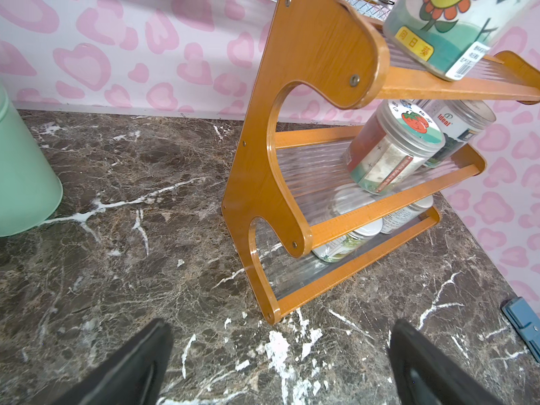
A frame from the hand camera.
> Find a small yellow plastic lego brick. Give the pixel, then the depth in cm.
Not found.
> Alignment to the tomato-lid jar at (392,153), two components please: lateral and vertical.
Right by 13 centimeters, up by 2 centimeters.
